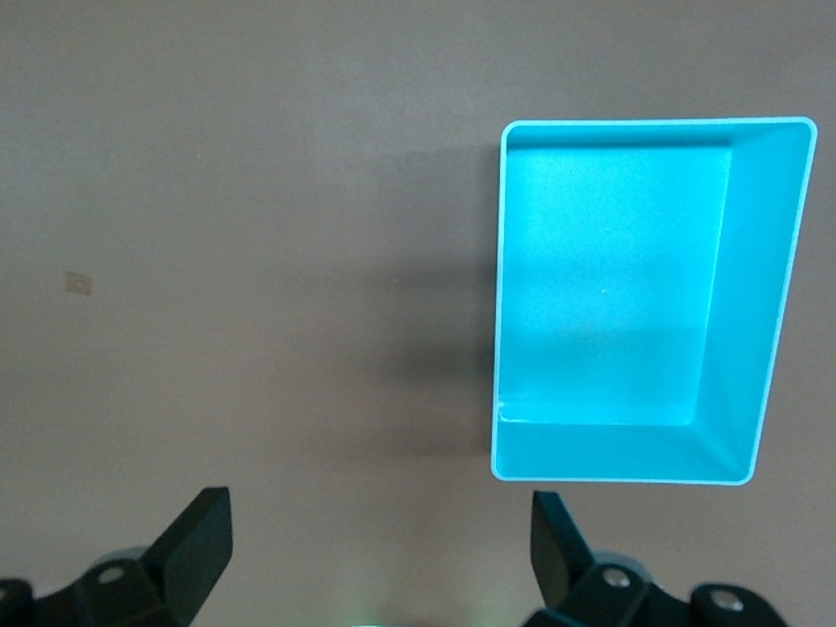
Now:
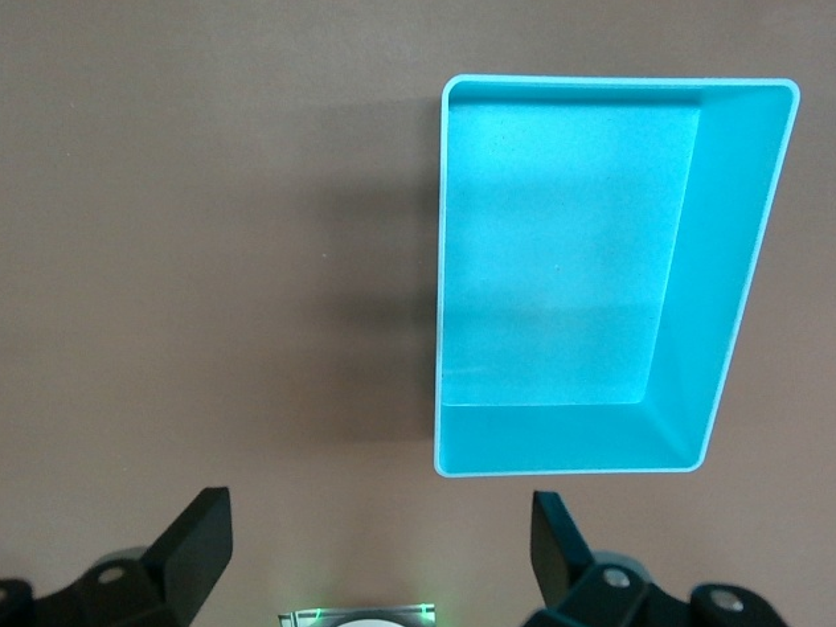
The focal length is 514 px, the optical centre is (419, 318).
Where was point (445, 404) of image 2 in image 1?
[501, 419]
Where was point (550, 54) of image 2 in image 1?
[594, 107]
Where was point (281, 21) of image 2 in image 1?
[367, 86]
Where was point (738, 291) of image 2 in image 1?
[776, 308]
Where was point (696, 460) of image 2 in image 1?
[745, 475]
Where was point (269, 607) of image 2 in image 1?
[329, 623]
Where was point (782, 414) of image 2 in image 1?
out of view
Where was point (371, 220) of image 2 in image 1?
[436, 249]
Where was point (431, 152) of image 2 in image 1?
[491, 191]
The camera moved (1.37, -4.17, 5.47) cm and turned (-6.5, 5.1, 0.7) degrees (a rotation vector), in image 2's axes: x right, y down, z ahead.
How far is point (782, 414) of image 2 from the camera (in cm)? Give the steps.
Match in image 1: out of view, so can't triangulate
Depth: about 56.0 cm
